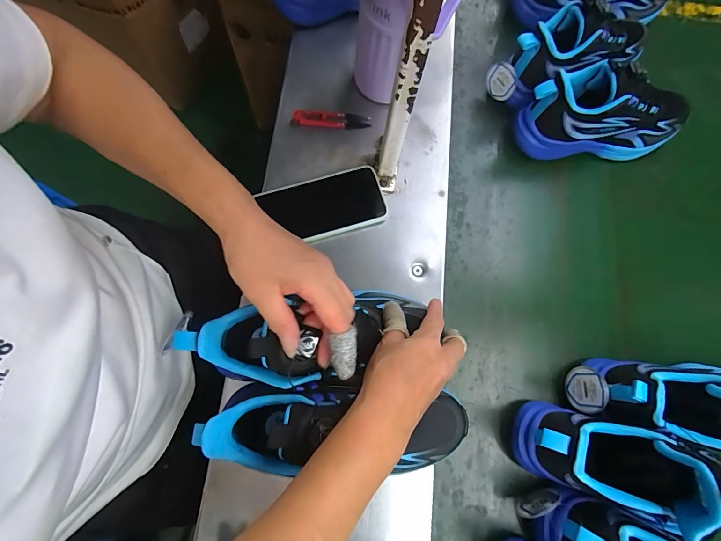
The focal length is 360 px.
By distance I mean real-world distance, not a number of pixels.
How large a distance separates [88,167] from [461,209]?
482 millimetres

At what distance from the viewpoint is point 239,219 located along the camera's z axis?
0.845 ft

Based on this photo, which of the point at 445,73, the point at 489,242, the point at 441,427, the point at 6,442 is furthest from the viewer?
the point at 445,73

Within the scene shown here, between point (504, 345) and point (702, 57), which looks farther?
point (702, 57)

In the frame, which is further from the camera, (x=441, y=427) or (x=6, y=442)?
(x=441, y=427)

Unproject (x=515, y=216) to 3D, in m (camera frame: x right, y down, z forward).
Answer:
(0.211, -0.073, 0.486)

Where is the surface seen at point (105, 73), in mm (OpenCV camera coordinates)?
(-187, -145, 263)

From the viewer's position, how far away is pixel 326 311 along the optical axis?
0.26 m

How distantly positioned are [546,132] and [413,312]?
31.2 centimetres

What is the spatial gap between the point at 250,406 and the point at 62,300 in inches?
6.22

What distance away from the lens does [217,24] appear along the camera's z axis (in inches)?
48.35

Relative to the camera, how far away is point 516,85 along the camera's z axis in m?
0.50

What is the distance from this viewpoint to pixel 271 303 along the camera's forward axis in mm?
268

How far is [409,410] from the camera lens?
0.27 m

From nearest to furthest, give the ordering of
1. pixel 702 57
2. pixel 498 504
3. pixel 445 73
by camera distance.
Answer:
pixel 498 504 < pixel 445 73 < pixel 702 57

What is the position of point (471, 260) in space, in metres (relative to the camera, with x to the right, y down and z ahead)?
(0.145, -0.013, 0.468)

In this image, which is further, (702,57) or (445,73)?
(702,57)

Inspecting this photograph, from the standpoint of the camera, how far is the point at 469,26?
1.890 feet

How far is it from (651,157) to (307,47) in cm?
53.4

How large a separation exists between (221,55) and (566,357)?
4.532 feet

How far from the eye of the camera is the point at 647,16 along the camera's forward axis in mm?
569

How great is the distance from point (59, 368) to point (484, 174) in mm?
498

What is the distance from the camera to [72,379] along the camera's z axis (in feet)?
0.70
